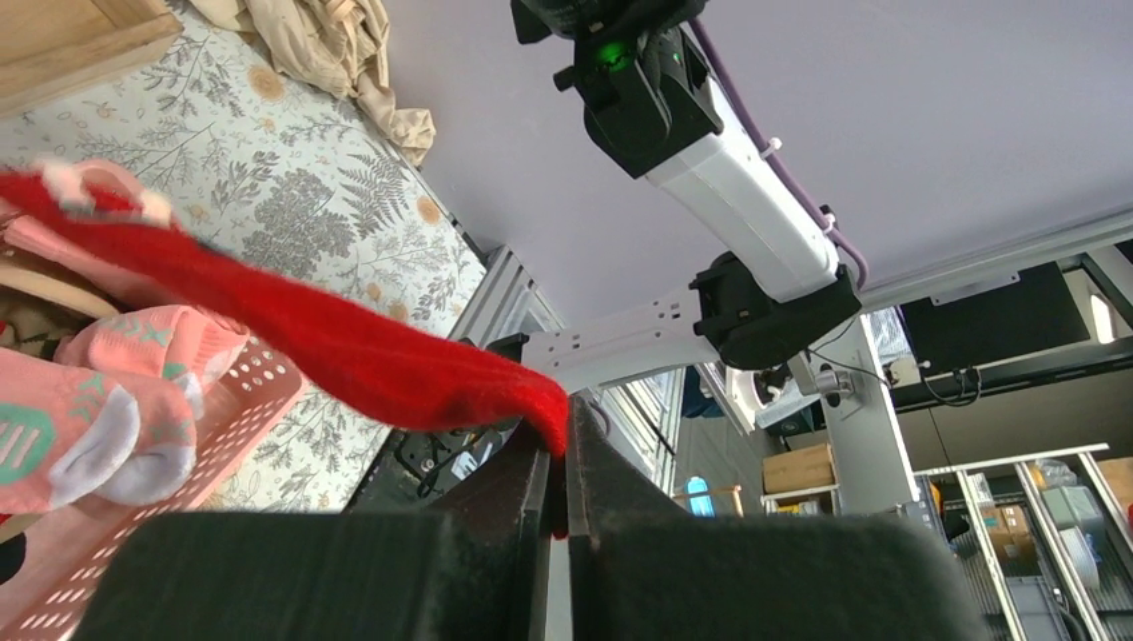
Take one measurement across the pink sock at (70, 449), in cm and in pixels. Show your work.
Actual span ≈ 7.8 cm
Opposite edges: (70, 367), (70, 501)
Span in pixels = 501 - 367 = 134 px
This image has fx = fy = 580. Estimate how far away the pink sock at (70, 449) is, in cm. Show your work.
Distance = focal length × actual span / span in pixels = 580 × 7.8 / 134 = 33.8 cm
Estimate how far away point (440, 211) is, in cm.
80.4
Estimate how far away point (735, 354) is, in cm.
48.5
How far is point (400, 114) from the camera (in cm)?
73.6
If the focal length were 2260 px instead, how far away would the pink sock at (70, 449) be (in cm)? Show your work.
Distance = focal length × actual span / span in pixels = 2260 × 7.8 / 134 = 131.6 cm
